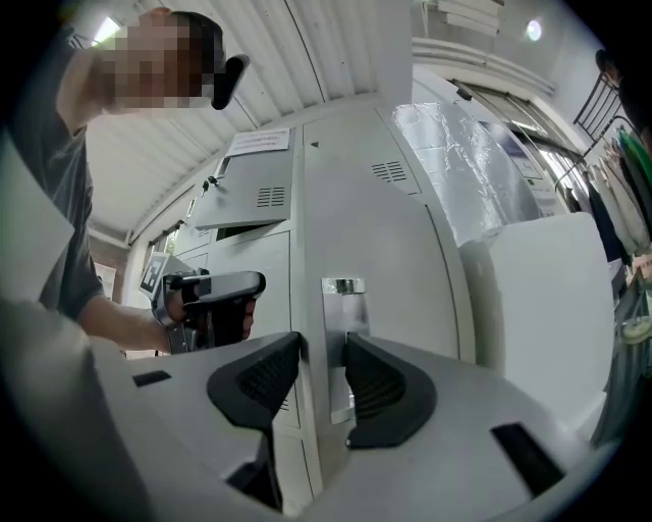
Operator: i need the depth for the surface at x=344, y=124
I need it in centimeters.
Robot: around 39.9cm
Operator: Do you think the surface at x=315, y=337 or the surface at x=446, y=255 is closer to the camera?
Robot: the surface at x=315, y=337
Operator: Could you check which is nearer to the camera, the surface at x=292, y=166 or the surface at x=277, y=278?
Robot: the surface at x=277, y=278
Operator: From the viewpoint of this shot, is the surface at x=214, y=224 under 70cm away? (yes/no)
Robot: yes
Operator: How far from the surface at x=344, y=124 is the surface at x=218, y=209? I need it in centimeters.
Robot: around 45.5cm
